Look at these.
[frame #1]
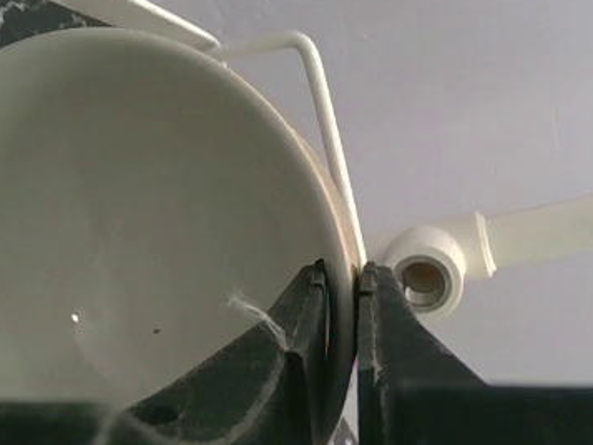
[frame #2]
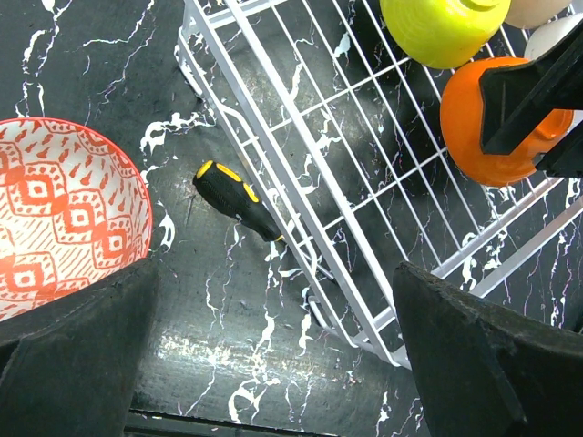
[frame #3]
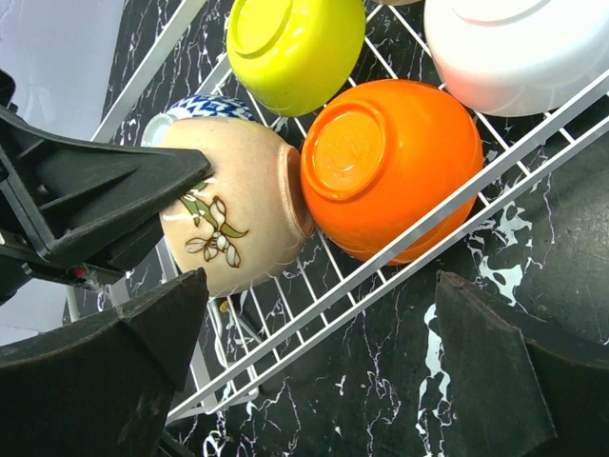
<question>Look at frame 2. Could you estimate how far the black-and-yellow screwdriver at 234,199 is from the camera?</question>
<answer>roughly 0.302 m</answer>
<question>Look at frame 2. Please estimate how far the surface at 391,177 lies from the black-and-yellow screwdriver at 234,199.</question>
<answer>roughly 0.161 m</answer>
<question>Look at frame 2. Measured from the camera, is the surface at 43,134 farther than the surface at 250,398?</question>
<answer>no</answer>
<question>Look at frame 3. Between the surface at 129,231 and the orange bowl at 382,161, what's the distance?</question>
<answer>roughly 0.133 m</answer>
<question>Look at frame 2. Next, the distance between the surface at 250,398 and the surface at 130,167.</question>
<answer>roughly 0.210 m</answer>
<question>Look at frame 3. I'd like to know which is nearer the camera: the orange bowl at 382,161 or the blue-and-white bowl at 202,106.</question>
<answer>the orange bowl</answer>
